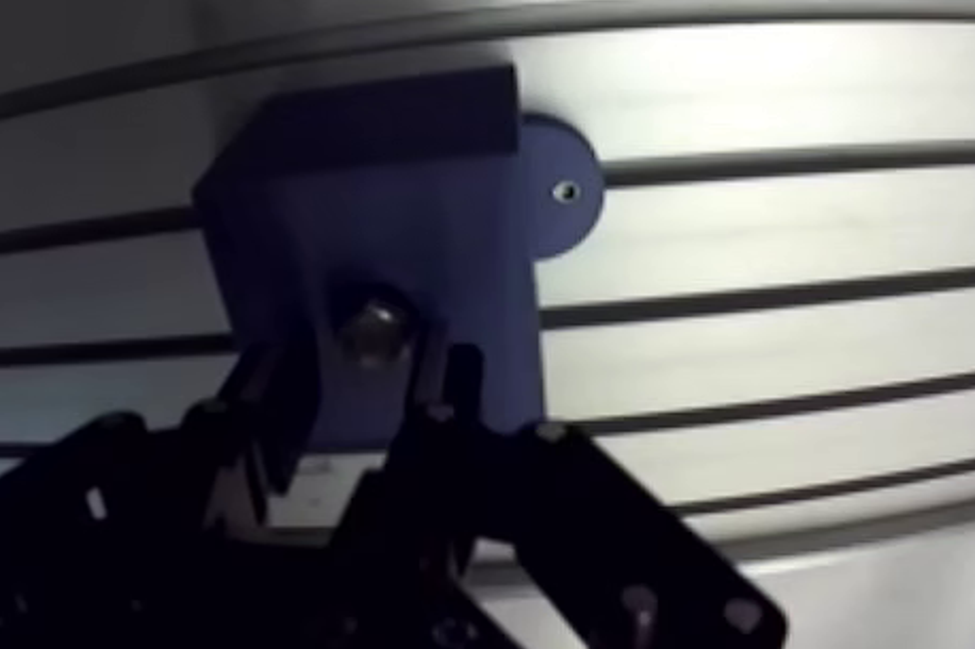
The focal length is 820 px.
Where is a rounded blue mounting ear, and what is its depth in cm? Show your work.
Position in the image: (558, 154)
Opposite edges: (559, 119), (568, 247)
Span in pixels = √((568 - 559)² + (247 - 119)²) = 128 px
Physical span ≈ 3.9 cm
Depth = focal length × physical span / span in pixels = 820 × 3.9 / 128 = 25.0 cm
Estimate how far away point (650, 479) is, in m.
0.310
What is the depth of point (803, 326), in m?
0.276
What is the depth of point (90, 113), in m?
0.233
